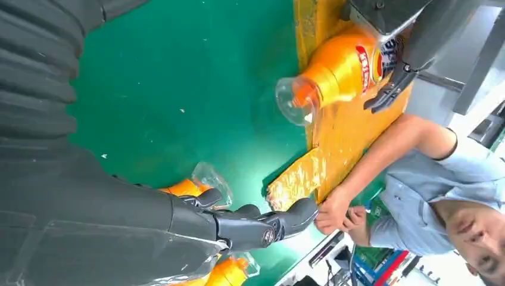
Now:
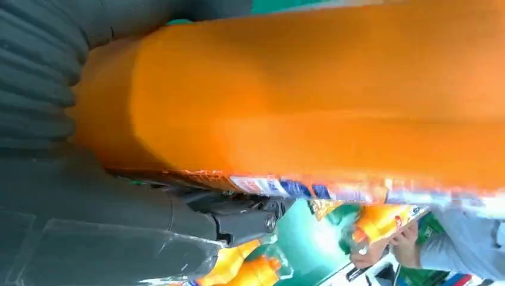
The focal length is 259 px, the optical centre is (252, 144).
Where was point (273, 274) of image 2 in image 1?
[241, 274]
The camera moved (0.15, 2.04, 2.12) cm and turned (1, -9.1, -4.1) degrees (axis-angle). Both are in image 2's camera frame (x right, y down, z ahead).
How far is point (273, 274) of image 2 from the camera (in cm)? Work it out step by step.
Match in image 1: (241, 274)
Lens distortion: small
Without the rotation = (241, 274) rotated by (-1, 9.1, 4.1) degrees = (273, 280)
Disparity in y = 280 - 274 = 6 px, too small to triangulate
Depth ≈ 41.6 cm
